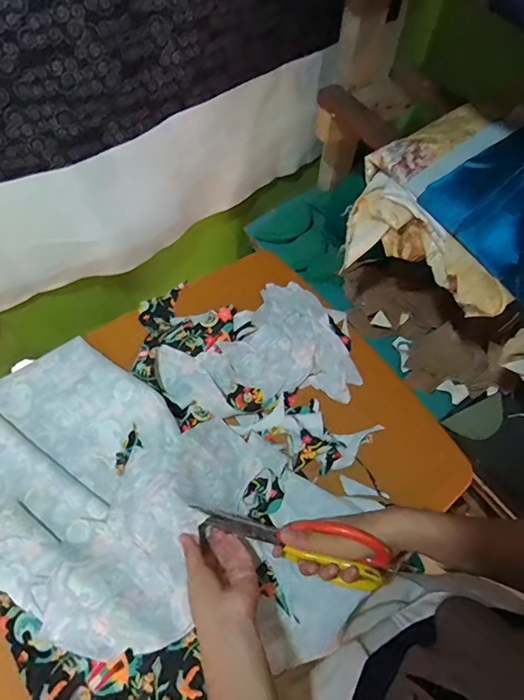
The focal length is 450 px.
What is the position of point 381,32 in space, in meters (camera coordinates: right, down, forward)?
(0.184, -0.490, 0.702)

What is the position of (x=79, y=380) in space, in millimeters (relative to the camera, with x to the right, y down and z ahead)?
(-244, 41, 605)

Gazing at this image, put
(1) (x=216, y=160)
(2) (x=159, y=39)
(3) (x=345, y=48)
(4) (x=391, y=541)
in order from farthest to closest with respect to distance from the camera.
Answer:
(1) (x=216, y=160), (3) (x=345, y=48), (2) (x=159, y=39), (4) (x=391, y=541)

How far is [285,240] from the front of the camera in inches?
34.18

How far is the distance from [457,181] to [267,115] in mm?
427

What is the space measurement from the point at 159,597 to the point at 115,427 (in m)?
0.207

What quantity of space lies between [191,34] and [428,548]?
667 millimetres

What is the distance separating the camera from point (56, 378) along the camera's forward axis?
62.3 cm

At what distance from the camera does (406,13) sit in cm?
81.5

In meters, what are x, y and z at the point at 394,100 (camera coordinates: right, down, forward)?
(0.228, -0.428, 0.781)

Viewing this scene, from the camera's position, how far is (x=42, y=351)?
0.933 m

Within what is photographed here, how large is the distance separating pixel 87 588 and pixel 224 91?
0.697 metres

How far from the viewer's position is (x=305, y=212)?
2.932 feet

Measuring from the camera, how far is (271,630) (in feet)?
1.586

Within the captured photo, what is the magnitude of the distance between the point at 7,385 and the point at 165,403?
0.231 metres

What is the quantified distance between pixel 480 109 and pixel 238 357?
68.6 centimetres

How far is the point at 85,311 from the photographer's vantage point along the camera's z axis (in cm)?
94.7

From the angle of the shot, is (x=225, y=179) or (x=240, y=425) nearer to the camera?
(x=240, y=425)

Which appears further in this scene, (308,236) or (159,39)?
(308,236)

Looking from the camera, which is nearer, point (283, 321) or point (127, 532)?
point (127, 532)

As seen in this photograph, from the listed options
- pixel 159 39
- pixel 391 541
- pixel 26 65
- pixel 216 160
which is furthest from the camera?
pixel 216 160

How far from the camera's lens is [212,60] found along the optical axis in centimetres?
64.5

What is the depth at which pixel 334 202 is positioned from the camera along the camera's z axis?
0.882 meters
